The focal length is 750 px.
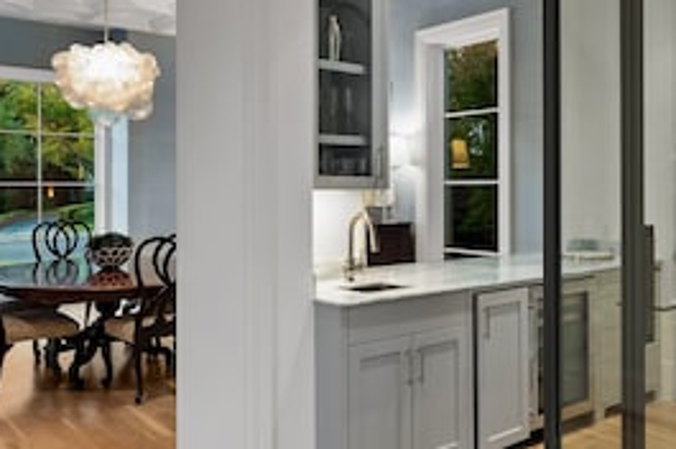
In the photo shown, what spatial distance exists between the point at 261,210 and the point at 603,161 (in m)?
1.28

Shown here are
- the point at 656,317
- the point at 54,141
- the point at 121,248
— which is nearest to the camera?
the point at 656,317

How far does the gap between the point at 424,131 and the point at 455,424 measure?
3513 millimetres

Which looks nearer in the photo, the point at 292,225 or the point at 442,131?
the point at 292,225

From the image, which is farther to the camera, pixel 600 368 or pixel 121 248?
pixel 121 248

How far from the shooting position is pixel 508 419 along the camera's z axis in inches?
132

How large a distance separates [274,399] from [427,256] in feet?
12.1

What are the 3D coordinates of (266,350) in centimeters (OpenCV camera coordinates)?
(-24, 45, 274)

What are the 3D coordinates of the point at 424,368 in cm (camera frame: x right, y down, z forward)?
(36, 58, 302)

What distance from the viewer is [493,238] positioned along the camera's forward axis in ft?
19.2

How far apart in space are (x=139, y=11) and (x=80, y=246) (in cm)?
244

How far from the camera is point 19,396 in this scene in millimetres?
4761

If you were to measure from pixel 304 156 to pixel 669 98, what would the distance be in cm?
143

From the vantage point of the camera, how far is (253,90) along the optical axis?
8.79 ft

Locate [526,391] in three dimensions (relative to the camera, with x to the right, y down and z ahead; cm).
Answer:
(88, 77, 341)

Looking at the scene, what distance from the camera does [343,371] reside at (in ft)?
9.20

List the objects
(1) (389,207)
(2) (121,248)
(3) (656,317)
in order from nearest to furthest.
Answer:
(3) (656,317)
(2) (121,248)
(1) (389,207)

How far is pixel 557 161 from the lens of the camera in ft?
6.37

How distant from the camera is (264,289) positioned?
2.71 metres

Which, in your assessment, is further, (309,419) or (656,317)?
(309,419)

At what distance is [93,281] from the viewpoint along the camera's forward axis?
4.85m

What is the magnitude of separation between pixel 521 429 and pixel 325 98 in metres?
1.75

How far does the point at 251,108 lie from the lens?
2686 mm
